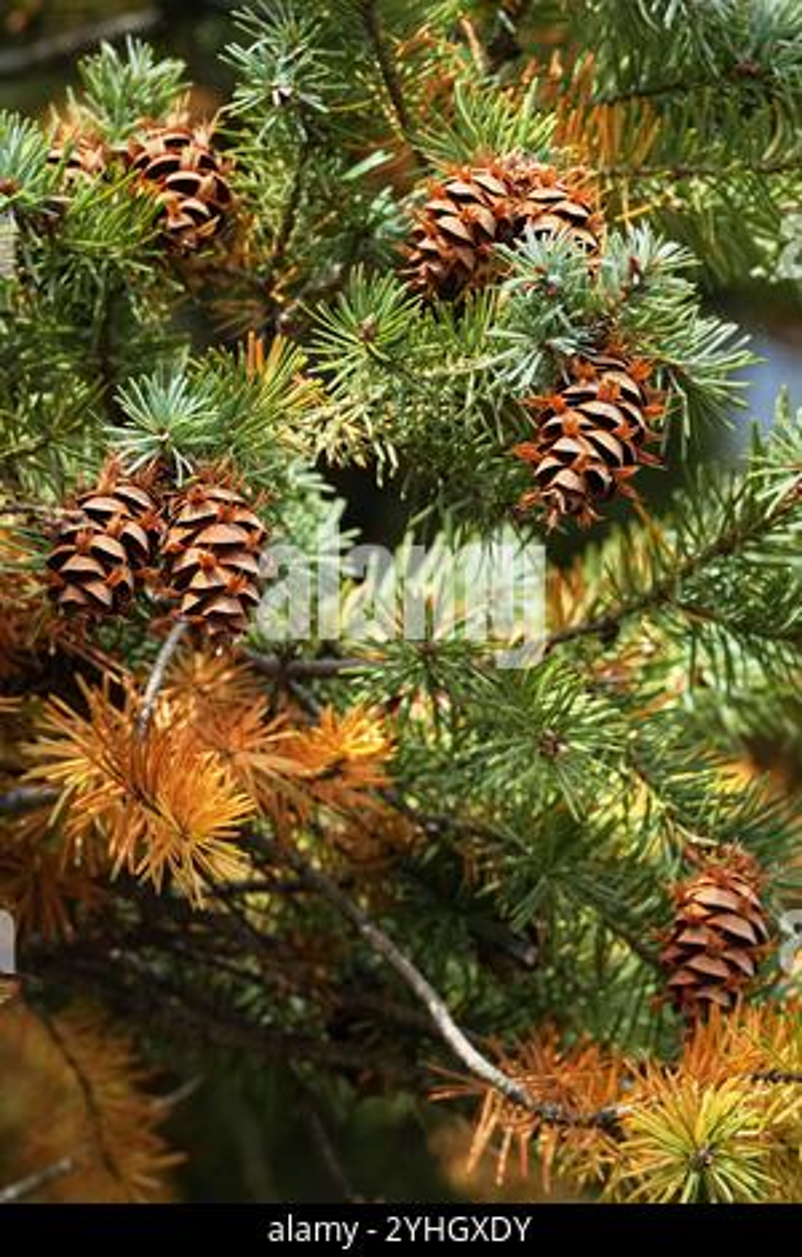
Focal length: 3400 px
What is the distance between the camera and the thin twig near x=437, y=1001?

119.7 centimeters

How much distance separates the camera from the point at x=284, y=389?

115.8 centimeters

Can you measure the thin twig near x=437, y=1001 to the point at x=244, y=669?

14.8 centimeters

